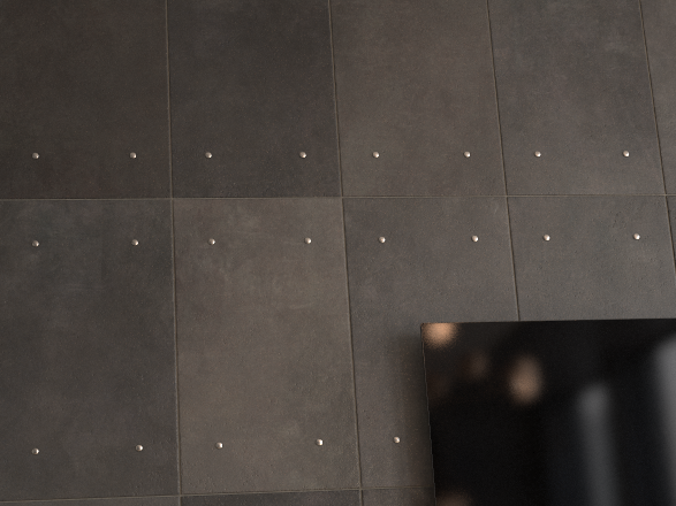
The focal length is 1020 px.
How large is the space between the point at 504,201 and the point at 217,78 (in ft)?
3.60

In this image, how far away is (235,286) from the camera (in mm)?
3426

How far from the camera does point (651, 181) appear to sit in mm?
3790

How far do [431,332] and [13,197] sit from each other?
1.47 m

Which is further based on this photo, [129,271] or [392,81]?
[392,81]

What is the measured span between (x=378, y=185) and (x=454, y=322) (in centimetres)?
57

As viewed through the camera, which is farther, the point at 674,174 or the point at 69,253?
the point at 674,174

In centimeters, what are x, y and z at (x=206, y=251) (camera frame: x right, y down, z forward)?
(-44, -1, 346)

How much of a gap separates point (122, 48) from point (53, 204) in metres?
0.63

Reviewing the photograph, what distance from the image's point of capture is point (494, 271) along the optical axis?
358cm

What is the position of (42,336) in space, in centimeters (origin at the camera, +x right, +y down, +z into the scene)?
(-96, 27, 327)

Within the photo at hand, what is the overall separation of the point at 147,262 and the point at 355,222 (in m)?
0.72

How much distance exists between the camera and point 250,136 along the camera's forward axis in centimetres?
363

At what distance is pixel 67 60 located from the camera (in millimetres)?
3636

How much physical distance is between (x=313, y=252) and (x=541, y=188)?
856 mm

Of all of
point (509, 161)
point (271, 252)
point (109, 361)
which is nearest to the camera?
point (109, 361)

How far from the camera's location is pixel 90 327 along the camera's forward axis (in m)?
3.31

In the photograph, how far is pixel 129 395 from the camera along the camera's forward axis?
3.24m

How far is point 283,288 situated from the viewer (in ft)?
11.3

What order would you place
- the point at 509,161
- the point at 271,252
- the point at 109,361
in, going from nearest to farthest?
the point at 109,361 → the point at 271,252 → the point at 509,161

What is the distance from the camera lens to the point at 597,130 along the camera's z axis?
3.83 metres

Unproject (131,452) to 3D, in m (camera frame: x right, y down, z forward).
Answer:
(-0.66, 0.63, 3.17)

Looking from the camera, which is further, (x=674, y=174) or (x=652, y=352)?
(x=674, y=174)
